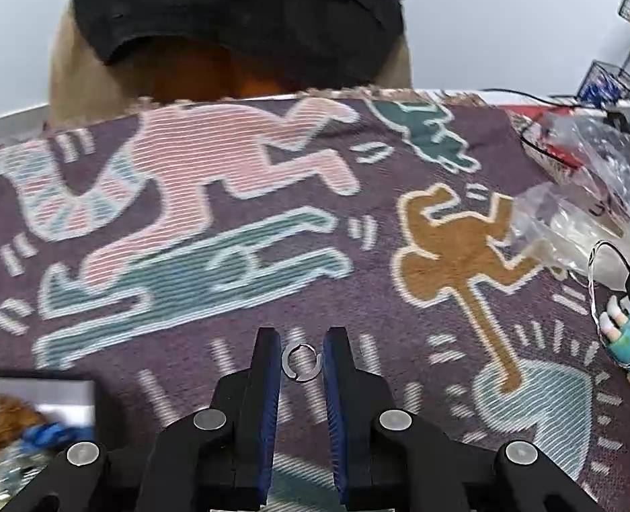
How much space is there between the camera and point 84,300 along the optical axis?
24.1cm

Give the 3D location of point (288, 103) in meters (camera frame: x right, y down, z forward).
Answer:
(-0.024, -0.142, 0.366)

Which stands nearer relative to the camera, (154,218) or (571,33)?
(154,218)

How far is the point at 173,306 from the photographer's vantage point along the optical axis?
0.829ft

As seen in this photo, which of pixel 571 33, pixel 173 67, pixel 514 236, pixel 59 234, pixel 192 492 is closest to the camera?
pixel 192 492

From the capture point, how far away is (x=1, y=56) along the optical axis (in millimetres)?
1062

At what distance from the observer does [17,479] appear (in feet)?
0.461

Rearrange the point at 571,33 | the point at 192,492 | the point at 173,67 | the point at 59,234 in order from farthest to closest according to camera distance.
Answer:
1. the point at 571,33
2. the point at 173,67
3. the point at 59,234
4. the point at 192,492

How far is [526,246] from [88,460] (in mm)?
366

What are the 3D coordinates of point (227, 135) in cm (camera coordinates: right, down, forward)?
(-7.5, -10.4, 34.2)

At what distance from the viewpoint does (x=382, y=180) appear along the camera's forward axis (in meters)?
0.359

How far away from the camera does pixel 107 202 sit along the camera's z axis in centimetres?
29.2

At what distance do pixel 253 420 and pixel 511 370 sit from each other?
0.242m

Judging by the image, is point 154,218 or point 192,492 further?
point 154,218

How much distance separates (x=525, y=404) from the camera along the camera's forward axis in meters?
0.249

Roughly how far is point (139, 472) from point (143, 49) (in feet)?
1.622

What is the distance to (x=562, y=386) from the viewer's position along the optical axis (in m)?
0.261

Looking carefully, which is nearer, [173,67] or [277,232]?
[277,232]

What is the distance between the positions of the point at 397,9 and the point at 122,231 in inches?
19.52

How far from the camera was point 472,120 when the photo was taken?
433 millimetres

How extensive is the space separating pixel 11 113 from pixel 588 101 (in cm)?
185.5

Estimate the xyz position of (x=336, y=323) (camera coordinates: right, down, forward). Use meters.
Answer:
(0.014, 0.044, 0.267)

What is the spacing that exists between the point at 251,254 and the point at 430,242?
0.142 metres
